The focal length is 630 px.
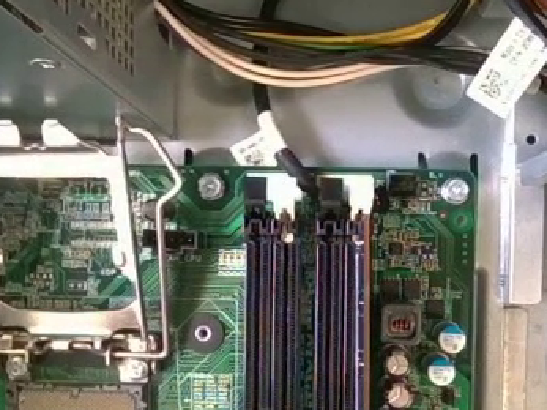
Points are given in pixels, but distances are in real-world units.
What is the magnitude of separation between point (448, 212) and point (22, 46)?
0.394 ft

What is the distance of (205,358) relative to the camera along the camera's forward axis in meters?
0.18

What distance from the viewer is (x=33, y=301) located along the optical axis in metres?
0.19

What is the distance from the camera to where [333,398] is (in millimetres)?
166

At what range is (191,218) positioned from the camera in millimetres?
187

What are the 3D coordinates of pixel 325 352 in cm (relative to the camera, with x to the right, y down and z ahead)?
(1.4, 4.1, 16.9)

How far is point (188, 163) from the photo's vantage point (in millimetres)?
198

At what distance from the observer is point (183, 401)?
0.600 ft

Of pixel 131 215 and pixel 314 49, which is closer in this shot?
pixel 131 215

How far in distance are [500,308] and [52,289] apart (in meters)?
0.14

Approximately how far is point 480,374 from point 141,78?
13.1 cm

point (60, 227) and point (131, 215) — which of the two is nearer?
point (131, 215)

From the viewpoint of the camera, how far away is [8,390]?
0.18m

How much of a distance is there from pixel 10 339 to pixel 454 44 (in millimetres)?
157

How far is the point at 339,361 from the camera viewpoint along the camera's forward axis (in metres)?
0.17

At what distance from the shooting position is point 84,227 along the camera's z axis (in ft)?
0.62

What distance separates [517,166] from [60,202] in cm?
13.7

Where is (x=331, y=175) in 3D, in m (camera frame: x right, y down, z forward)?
(0.017, -0.008, 0.185)

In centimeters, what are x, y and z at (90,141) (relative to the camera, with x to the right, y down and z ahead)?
(-4.7, -1.6, 16.9)

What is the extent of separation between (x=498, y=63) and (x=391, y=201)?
48 millimetres

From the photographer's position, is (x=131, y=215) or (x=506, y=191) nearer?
(x=131, y=215)
